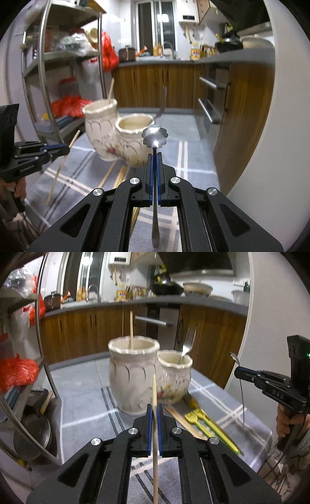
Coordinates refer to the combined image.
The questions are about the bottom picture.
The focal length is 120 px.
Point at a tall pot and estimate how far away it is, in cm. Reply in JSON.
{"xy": [132, 376], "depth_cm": 17.4}
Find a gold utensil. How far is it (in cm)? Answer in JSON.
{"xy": [191, 401], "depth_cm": 26.0}
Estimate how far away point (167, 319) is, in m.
0.716
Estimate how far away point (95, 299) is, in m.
1.419
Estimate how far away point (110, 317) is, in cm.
133.5
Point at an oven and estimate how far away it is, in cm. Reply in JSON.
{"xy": [155, 321], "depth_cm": 76.2}
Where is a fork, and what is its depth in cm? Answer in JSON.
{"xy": [188, 343], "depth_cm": 26.6}
